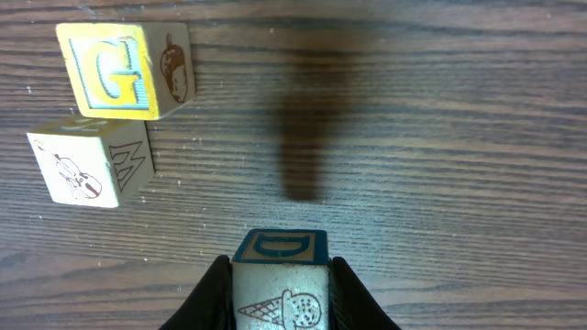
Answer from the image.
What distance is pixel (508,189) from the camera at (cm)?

12.6 cm

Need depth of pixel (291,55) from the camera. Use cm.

11.4 cm

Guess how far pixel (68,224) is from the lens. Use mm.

168 mm

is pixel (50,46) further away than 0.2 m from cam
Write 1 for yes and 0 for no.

0

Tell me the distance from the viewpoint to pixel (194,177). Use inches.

5.6 in

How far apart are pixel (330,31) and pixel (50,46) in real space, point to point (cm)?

11.8 cm

